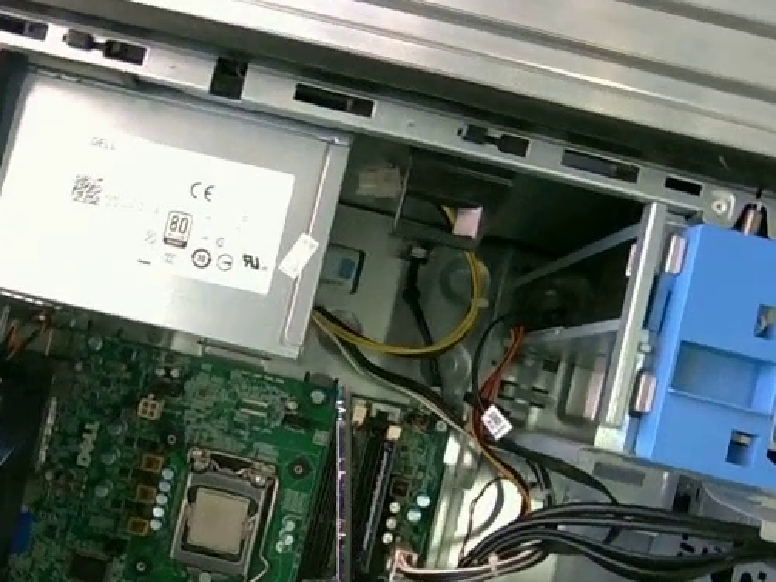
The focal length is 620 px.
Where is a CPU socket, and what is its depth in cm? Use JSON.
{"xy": [226, 507], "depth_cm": 34.4}
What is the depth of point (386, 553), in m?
0.340
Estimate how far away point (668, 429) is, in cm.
19.8
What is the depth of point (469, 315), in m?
0.313
